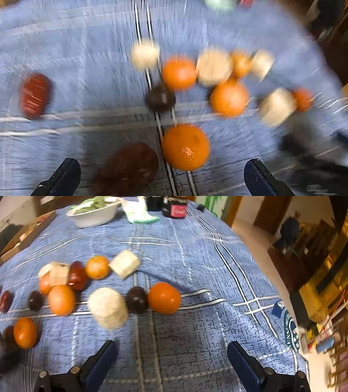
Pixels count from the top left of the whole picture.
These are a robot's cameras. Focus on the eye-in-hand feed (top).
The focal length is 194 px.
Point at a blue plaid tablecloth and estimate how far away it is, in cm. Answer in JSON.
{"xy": [100, 29], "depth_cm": 22.7}
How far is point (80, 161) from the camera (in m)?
0.139
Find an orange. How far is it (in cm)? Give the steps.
Location: (185, 147)
Edges: (162, 147), (209, 147)
Apparent size = 209 - 162 = 47 px
Real size: about 3.6 cm
Distance = focal length * real size / apparent size = 194 * 3.6 / 47 = 14.9 cm
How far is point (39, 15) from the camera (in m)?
0.227
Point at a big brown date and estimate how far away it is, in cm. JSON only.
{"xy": [127, 171], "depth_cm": 13.3}
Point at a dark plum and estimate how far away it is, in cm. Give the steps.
Location: (159, 97)
Edges: (149, 90), (171, 108)
Apparent size = sqrt((171 - 149)^2 + (108 - 90)^2) = 28 px
Real size: about 2.4 cm
Distance = focal length * real size / apparent size = 194 * 2.4 / 28 = 16.6 cm
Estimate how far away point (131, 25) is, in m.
0.241
